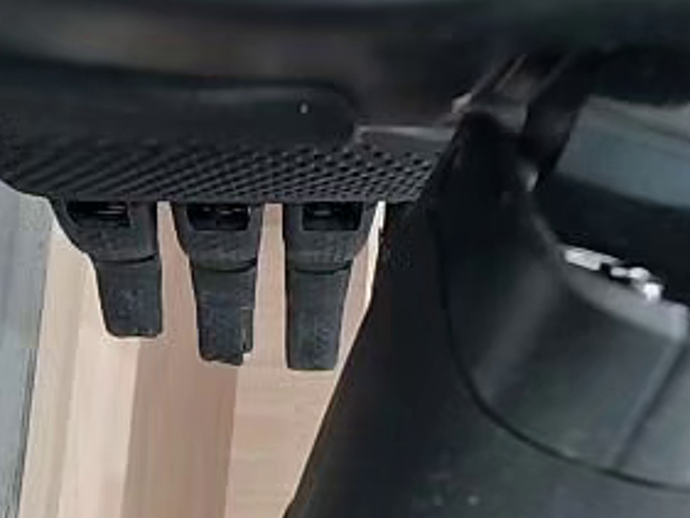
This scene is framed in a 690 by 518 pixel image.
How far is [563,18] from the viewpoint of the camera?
5.0 cm

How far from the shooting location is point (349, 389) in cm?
6.5

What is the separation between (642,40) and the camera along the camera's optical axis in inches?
2.05

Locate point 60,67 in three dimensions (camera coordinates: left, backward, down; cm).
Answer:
(2.1, -5.4, -1.4)

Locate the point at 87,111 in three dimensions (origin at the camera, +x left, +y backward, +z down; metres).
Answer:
(0.020, -0.058, -0.011)

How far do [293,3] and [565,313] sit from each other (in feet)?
0.088

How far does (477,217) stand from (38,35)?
1.31 inches

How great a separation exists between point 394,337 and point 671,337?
0.020 meters

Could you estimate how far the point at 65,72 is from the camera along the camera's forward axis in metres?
0.054

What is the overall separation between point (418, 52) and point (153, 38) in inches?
0.71

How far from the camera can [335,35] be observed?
0.169 ft

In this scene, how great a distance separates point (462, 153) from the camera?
6.0cm

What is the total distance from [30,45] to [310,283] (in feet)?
0.380

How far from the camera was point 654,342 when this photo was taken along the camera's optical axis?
0.049m

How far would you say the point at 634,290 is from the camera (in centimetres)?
5.2

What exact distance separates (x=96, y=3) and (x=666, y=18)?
36 millimetres

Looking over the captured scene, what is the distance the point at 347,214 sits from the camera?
0.132m

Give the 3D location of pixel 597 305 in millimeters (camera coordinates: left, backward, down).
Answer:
(-16, -50, 3)
